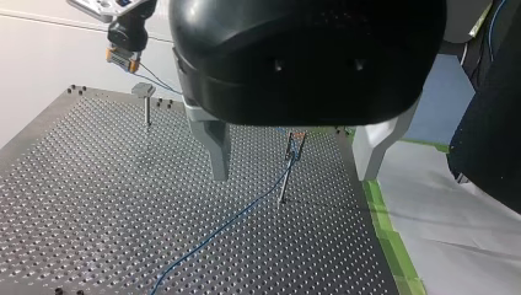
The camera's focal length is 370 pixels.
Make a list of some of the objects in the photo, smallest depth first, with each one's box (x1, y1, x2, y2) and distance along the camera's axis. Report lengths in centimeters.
- green tape: [362, 181, 426, 295]; 67.0 cm
- metal post with clamp: [279, 133, 307, 204]; 73.3 cm
- white paper sheet: [378, 143, 521, 295]; 79.8 cm
- metal post with clamp: [131, 82, 156, 127]; 86.5 cm
- green tape: [401, 139, 450, 154]; 116.2 cm

